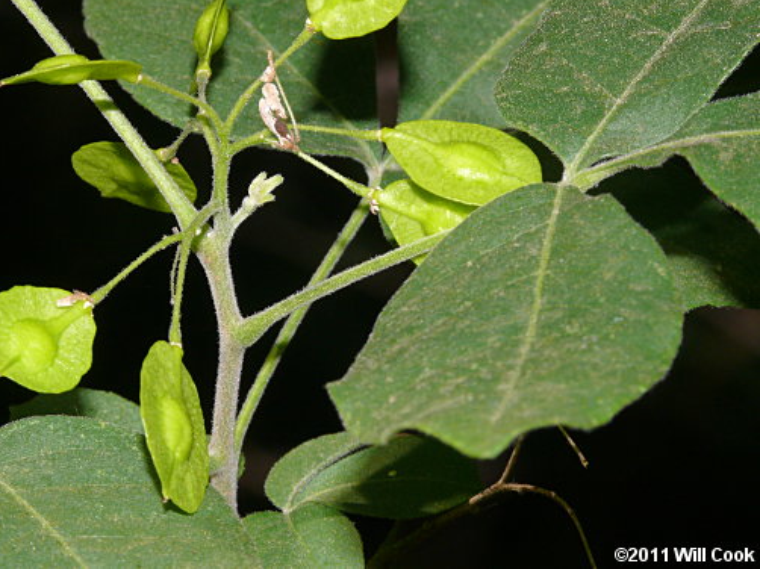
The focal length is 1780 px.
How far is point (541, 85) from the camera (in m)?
0.27
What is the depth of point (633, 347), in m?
0.22
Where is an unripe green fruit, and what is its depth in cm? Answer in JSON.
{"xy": [40, 336], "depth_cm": 25.6}
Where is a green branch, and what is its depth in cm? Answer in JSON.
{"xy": [294, 323], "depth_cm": 30.3}
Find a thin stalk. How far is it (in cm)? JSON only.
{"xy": [227, 360], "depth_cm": 27.3}
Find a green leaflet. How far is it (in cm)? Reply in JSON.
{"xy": [517, 327], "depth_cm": 22.7}
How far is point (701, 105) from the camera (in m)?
0.26
